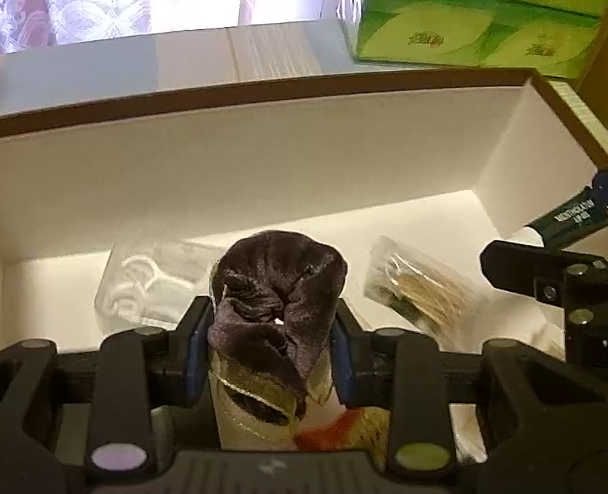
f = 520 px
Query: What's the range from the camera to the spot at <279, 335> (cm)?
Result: 12.4 centimetres
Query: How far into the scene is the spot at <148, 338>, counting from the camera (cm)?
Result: 10.0 centimetres
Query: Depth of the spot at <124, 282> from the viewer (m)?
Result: 0.272 metres
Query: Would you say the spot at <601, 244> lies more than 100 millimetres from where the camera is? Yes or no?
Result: yes
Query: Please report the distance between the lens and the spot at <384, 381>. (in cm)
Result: 10.1 centimetres
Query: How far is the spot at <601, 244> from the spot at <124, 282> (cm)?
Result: 26.9 centimetres
